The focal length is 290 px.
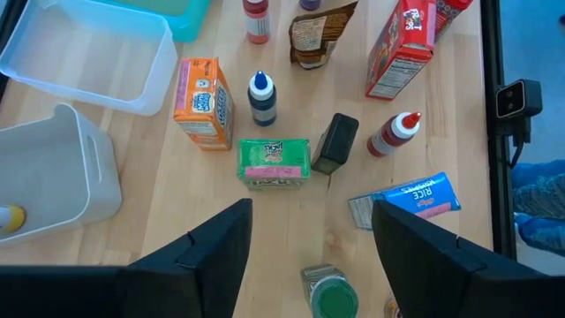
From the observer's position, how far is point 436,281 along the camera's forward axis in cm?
6.8

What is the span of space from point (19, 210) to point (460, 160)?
603 mm

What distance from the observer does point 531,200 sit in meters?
0.840

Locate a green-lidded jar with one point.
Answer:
(328, 296)

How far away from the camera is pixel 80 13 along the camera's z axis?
42.3cm

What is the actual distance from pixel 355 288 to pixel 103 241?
336mm

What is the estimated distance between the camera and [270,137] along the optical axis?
0.411m

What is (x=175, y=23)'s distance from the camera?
15.55 inches

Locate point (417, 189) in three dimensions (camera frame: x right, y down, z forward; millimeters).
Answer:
(125, 26, 270)

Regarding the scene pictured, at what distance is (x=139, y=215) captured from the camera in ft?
1.251

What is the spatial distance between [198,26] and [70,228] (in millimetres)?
330

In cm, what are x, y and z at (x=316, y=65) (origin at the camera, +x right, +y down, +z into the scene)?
(4.7, -14.4, 42.8)

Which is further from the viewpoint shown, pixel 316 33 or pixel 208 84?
pixel 316 33

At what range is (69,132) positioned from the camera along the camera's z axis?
0.382 metres

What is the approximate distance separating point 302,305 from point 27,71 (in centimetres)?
50.4

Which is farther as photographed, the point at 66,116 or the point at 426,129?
the point at 426,129

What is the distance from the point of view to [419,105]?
43.0 centimetres

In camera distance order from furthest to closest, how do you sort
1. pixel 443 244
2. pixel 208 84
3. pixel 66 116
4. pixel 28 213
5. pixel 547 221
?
1. pixel 547 221
2. pixel 28 213
3. pixel 66 116
4. pixel 208 84
5. pixel 443 244
